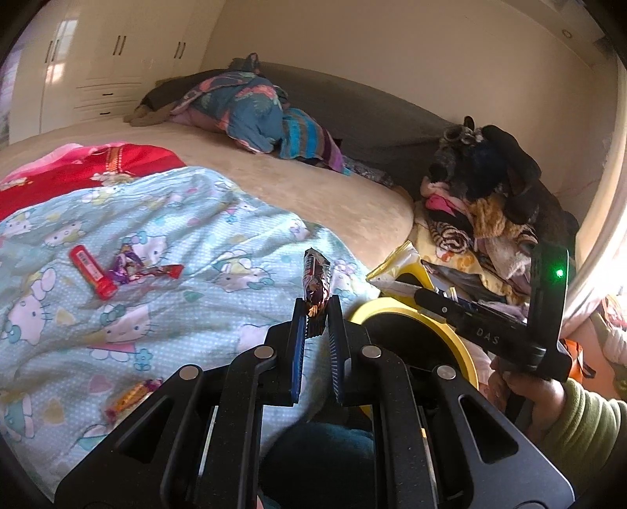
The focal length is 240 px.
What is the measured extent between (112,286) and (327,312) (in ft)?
1.022

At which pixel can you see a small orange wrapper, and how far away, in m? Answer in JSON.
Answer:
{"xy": [133, 396], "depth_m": 0.141}

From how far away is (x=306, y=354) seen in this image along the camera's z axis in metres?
0.294

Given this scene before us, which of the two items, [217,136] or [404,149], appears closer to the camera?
[217,136]

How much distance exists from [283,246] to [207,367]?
27.5 cm

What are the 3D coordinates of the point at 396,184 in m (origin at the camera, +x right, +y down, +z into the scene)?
(0.574, -0.446, 1.556)

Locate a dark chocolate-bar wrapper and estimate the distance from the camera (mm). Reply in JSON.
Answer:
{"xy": [316, 282], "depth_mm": 126}

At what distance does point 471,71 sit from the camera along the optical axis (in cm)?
117.8

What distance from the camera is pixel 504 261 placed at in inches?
32.63

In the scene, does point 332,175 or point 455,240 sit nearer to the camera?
point 455,240

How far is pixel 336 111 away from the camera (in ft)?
5.131

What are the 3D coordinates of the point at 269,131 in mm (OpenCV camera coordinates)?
(-215, -582, 1078)

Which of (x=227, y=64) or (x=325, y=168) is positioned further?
(x=227, y=64)

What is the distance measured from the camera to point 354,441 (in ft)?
0.611

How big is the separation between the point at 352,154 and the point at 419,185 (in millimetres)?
518

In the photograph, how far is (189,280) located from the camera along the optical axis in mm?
312

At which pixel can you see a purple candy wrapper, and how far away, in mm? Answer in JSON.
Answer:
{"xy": [121, 269], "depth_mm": 267}

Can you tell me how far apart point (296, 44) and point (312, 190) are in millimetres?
1879

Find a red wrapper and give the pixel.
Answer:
[91, 271]

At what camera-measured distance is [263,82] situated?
105.4 centimetres

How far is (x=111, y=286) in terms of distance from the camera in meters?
0.240

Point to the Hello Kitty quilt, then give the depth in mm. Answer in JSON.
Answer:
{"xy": [188, 219], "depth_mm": 436}
